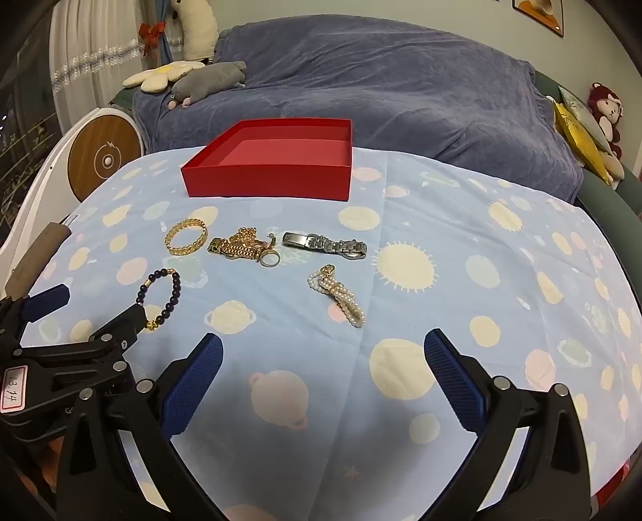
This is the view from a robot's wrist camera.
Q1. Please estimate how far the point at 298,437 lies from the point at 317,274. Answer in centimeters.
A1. ~14 cm

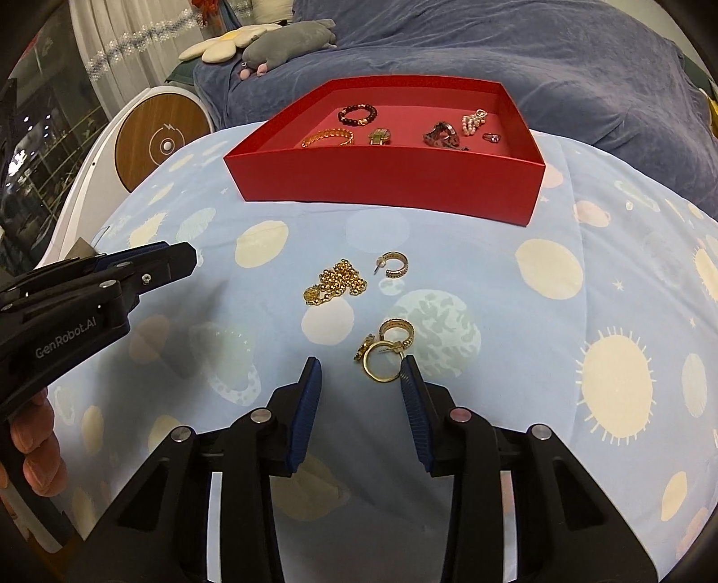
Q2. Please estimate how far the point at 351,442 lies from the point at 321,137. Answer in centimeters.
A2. ~30 cm

